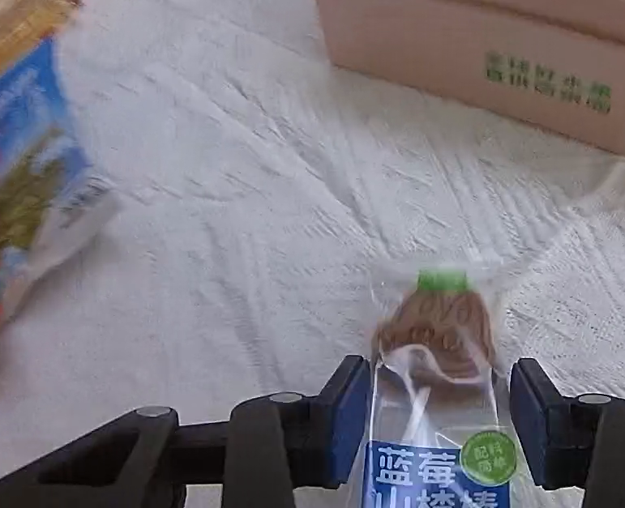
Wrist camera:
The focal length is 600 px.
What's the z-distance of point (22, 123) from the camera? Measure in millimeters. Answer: 251 mm
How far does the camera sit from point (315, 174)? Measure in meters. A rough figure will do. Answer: 0.22 m
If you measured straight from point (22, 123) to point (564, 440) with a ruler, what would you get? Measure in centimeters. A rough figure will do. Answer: 26 cm
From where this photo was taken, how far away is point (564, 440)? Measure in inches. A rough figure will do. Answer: 3 in
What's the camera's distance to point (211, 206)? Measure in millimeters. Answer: 228 mm
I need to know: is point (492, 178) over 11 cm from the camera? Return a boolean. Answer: true
